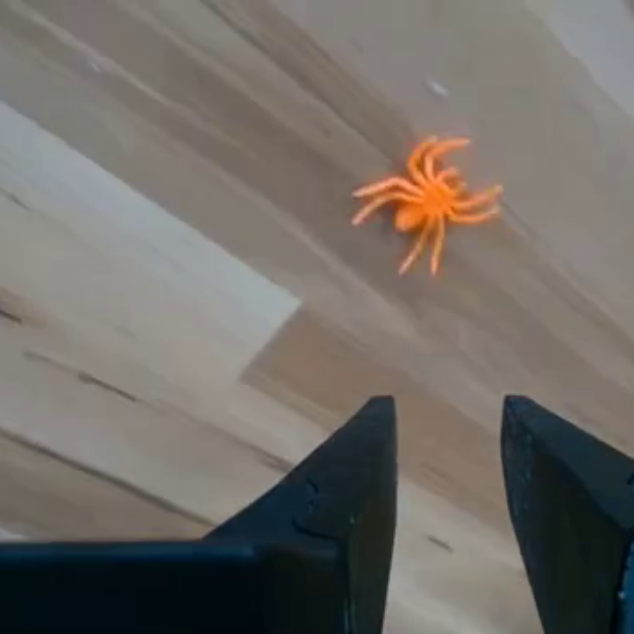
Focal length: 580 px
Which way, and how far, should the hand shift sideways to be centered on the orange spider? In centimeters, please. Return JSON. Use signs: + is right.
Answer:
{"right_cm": -0.4}
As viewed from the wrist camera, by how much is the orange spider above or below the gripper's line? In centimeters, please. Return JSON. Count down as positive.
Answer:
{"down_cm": -3.4}
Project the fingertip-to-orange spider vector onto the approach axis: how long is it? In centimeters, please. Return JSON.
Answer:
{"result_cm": 4.8}
